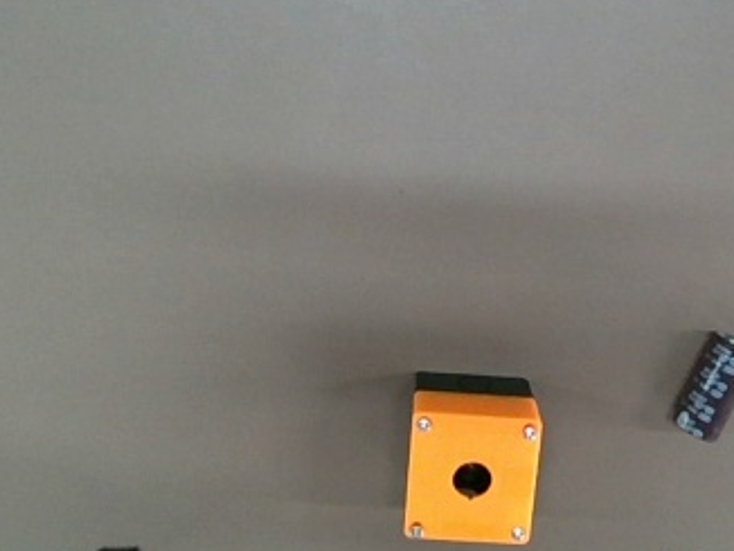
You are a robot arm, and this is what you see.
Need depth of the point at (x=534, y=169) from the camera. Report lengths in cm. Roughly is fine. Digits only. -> 50
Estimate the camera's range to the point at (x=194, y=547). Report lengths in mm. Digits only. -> 579
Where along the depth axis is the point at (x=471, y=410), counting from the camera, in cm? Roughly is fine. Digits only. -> 49
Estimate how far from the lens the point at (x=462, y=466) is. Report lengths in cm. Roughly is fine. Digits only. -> 51
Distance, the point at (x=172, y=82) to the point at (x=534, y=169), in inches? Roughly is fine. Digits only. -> 8
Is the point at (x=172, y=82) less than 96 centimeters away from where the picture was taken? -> Yes
